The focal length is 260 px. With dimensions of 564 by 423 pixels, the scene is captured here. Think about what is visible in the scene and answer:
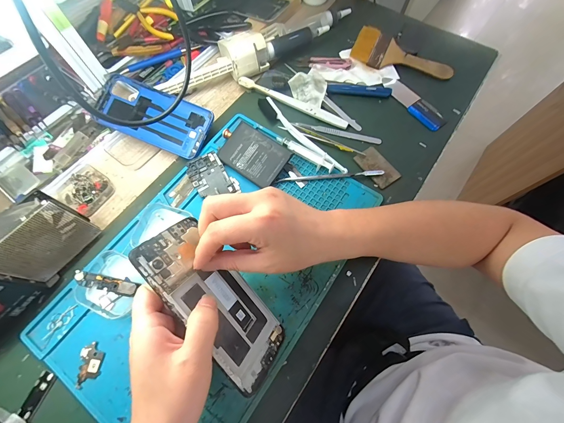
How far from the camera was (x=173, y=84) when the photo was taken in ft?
1.29

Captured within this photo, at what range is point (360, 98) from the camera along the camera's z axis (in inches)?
16.19

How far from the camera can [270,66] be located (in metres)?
0.44

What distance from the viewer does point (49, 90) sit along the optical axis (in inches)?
15.75

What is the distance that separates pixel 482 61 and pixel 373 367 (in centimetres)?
54.3

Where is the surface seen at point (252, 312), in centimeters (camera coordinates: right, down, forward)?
(-3.0, 10.2, 26.2)

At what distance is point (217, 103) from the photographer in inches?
16.50

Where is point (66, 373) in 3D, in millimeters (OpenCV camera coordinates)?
(-228, 172, 274)

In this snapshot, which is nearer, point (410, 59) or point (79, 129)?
point (79, 129)

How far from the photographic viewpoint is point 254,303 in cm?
26.9

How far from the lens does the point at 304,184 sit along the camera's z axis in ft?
1.16

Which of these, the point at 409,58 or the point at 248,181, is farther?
the point at 409,58

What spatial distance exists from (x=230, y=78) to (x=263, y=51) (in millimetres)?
70

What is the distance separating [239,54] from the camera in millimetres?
392

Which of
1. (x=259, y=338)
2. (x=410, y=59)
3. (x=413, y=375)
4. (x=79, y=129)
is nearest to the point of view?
(x=259, y=338)

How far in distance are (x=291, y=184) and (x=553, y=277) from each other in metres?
0.28

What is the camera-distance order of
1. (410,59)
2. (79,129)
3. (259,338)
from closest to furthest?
(259,338)
(79,129)
(410,59)

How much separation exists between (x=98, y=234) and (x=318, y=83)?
378mm

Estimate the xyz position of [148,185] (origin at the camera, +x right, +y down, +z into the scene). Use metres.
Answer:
(-0.186, -0.036, 0.361)

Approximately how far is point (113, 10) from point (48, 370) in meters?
0.53

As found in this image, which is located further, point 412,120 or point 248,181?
point 412,120

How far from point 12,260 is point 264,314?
25.4cm

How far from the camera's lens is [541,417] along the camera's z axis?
201mm
